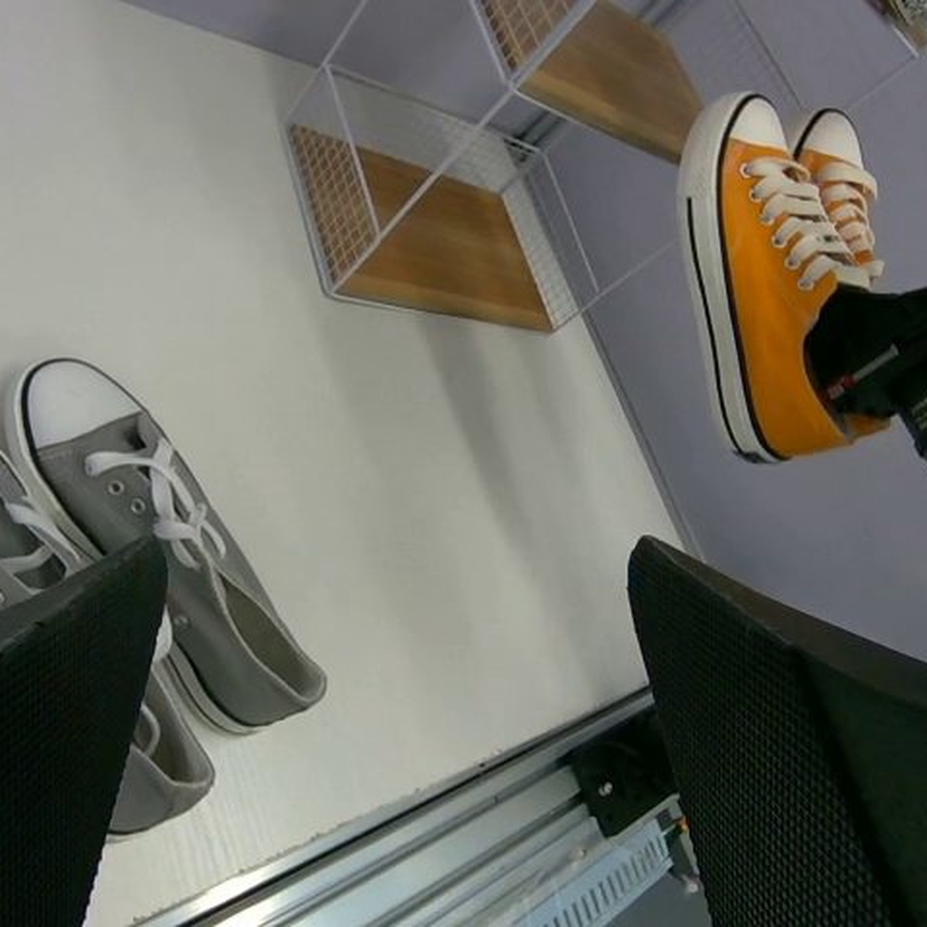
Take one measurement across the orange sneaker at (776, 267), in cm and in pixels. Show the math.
Real size ≈ 23.4 cm
Edge pixels: (743, 95), (812, 453)
Size in pixels = √((812 − 743)² + (453 − 95)²) = 365 px
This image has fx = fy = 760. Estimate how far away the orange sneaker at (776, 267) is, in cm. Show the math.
Distance from the camera = focal length × real size ÷ size in pixels = 760 × 23.4 ÷ 365 = 48.7 cm
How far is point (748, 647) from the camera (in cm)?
10.0
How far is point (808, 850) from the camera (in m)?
0.086
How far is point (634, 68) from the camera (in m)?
0.634
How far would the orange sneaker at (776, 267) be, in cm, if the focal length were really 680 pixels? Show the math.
Distance from the camera = focal length × real size ÷ size in pixels = 680 × 23.4 ÷ 365 = 43.6 cm
